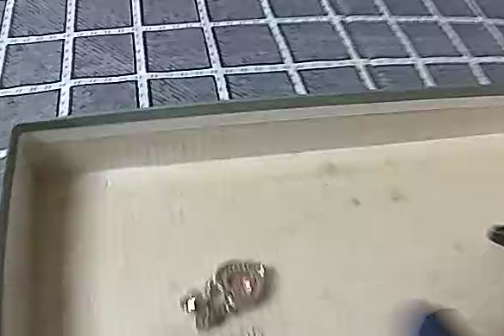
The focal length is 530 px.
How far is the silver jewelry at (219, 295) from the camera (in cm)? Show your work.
Real size ≈ 3.6 cm
Edge pixels: (186, 313), (270, 268)
Size in pixels = sqrt((270 - 186)^2 + (313 - 268)^2) = 95 px
Depth = focal length * real size / size in pixels = 530 * 3.6 / 95 = 20.1 cm
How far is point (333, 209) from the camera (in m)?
0.218
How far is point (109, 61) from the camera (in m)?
0.280
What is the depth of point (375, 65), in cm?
28.2
